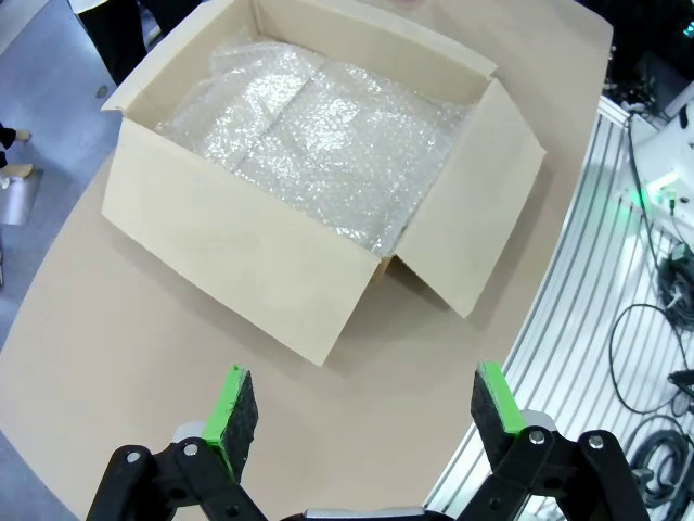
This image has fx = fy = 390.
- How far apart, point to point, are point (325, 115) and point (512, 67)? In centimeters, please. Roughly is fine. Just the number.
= 31
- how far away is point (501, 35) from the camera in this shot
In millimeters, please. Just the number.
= 540
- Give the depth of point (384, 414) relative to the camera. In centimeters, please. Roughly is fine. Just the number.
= 41
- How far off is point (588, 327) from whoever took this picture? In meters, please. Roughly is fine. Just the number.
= 0.58
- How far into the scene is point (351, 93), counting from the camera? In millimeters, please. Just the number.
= 488
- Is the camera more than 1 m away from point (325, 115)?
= no
